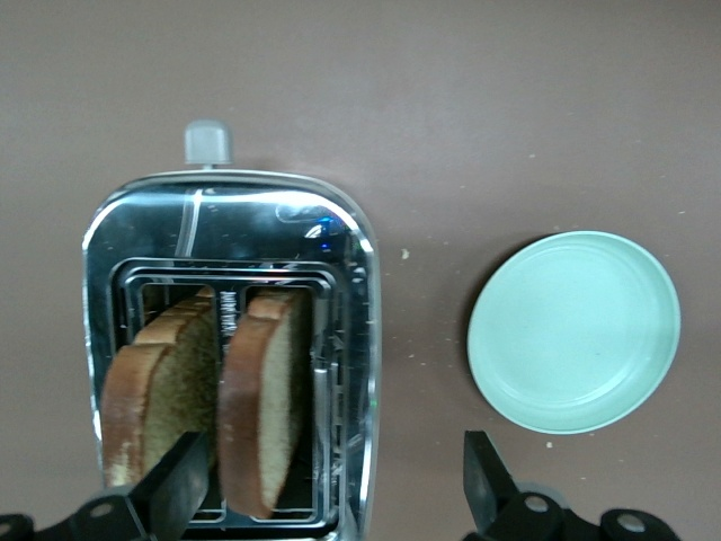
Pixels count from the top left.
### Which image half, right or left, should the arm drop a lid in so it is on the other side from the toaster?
right

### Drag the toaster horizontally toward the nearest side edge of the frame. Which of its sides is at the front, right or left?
left

